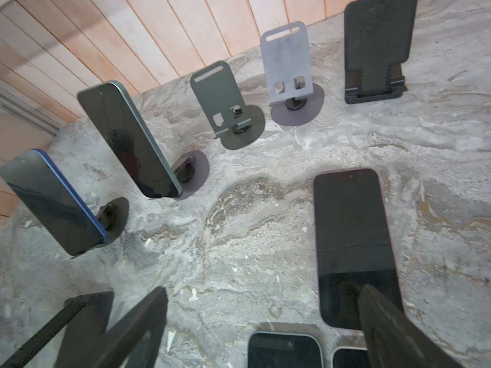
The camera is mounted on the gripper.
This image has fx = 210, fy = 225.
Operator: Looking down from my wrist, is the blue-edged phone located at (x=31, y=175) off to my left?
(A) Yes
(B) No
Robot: A
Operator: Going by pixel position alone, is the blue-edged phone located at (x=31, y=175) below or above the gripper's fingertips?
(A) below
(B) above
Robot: B
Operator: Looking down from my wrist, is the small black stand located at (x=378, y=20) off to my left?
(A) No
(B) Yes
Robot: A
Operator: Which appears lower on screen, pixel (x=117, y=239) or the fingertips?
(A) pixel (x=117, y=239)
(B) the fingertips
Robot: B
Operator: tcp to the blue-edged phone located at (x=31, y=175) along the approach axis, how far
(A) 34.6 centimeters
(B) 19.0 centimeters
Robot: B
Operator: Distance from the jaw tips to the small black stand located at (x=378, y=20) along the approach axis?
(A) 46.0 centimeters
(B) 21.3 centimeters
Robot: B
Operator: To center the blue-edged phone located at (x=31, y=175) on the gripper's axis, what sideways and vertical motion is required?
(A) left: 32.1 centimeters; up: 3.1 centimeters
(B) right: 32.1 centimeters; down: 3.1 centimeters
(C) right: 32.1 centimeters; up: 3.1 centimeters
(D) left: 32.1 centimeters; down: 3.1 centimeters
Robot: D
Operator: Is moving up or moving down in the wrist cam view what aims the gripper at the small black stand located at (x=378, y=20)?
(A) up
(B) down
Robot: A
